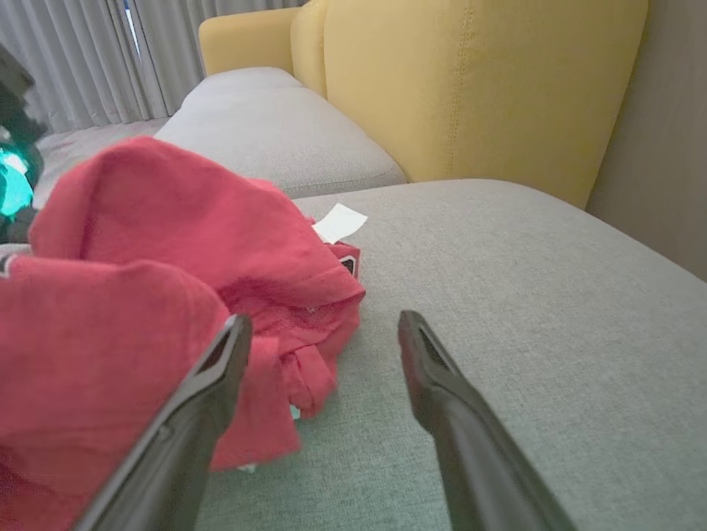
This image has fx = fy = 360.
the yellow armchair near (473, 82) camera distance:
543 millimeters
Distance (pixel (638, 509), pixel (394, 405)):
110 millimeters
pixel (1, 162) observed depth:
193 millimeters
